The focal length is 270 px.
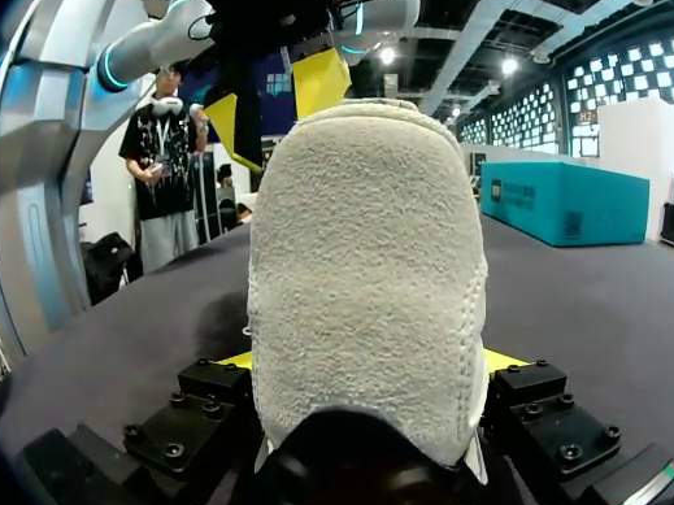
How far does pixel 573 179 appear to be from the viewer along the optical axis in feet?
0.983

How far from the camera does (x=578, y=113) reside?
3.725 meters

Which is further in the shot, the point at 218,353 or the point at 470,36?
the point at 470,36

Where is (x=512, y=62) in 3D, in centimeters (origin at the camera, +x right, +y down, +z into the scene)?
(402.7, -462.0, 436.4)

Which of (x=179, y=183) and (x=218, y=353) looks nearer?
(x=218, y=353)

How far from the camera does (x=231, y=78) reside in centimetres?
12.1

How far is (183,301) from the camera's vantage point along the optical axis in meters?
0.259

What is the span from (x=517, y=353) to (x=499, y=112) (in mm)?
7730

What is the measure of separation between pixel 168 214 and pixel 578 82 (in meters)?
7.598

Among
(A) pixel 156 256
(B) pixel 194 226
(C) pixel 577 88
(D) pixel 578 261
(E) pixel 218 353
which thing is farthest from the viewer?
(C) pixel 577 88

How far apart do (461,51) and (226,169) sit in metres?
5.341

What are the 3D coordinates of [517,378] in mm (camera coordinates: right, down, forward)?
(53, 39, 63)

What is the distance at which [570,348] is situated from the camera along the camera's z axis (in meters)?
0.129

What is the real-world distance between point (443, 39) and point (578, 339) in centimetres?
661.3

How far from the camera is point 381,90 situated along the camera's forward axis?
6486 mm

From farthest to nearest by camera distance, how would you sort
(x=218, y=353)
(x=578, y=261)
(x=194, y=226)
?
1. (x=194, y=226)
2. (x=578, y=261)
3. (x=218, y=353)

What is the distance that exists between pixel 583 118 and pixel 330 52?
7049 millimetres

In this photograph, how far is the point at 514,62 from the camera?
431.8 centimetres

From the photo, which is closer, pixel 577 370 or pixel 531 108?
pixel 577 370

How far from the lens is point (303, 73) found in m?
0.100

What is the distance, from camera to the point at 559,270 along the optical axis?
254 millimetres

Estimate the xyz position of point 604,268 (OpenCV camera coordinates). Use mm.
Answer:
(354, 24, 234)

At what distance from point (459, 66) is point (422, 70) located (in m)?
1.010
